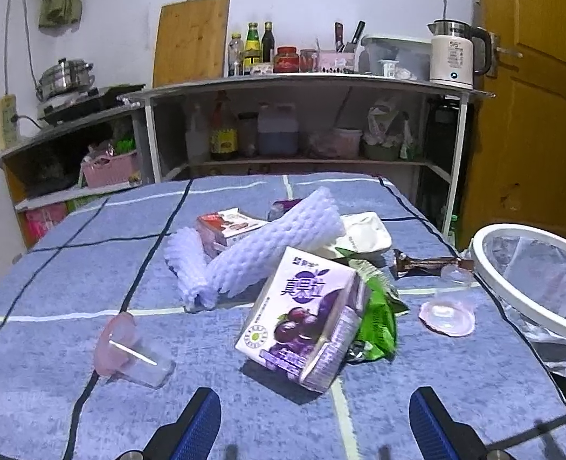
> Can you tell how far the spot at pixel column 124, row 68 is from the camera? (in cm) Just the number.
130.9
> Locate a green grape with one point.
no green grape in this image
> How far apart are the pink lid at column 448, row 317 and the spot at pixel column 556, row 93 in real space, point to point? (in cm) Just the number.
134.3
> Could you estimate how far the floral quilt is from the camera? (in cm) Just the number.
not found
> What's the distance to the spot at pixel column 422, row 384 from the camera position? (in cm) Just the number.
17.5
> Locate a kettle with one point.
column 453, row 58
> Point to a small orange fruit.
not in this picture
> How far back from the lens is the green wrapper? (in cm) Just the number.
20.1
